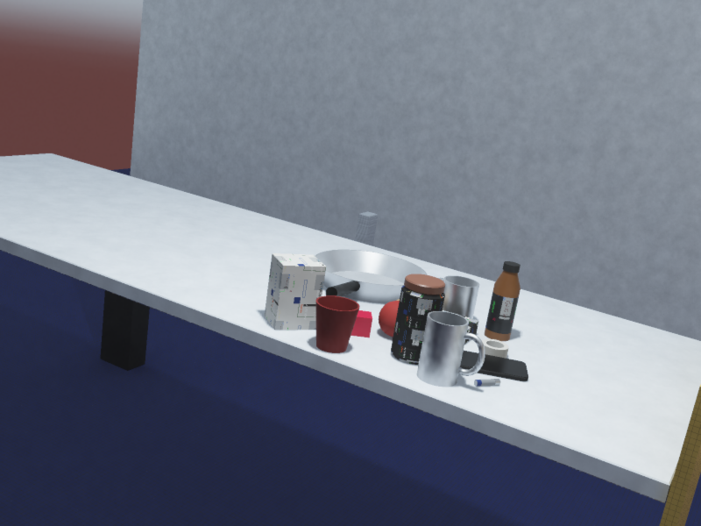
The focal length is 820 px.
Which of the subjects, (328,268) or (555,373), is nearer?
(555,373)

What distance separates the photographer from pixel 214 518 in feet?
7.960

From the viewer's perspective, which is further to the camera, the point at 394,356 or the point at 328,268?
the point at 328,268

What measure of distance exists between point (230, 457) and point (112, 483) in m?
0.414

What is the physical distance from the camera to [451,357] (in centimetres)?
126.1

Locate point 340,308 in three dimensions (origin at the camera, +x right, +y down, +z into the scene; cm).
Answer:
(-1.7, 7.6, 137.5)

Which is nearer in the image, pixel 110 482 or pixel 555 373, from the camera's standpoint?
pixel 555 373

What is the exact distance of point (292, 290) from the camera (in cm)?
138.6

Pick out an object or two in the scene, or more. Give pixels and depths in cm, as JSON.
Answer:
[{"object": "jar", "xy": [415, 315], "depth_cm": 131.5}, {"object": "bottle", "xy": [503, 303], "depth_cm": 149.3}, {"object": "pan", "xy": [365, 272], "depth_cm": 180.1}]

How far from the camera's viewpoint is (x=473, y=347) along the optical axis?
1.460 metres

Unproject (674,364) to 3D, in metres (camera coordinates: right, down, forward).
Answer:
(0.608, 0.190, 1.533)

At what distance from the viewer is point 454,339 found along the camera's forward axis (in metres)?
1.252

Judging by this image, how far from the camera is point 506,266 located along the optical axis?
1.487 meters

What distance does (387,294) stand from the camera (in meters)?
1.612

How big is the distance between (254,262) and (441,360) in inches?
24.70

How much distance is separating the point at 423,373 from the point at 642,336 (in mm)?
621

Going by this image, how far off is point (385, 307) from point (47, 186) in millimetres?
1143

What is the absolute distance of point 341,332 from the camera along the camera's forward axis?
1.325 meters
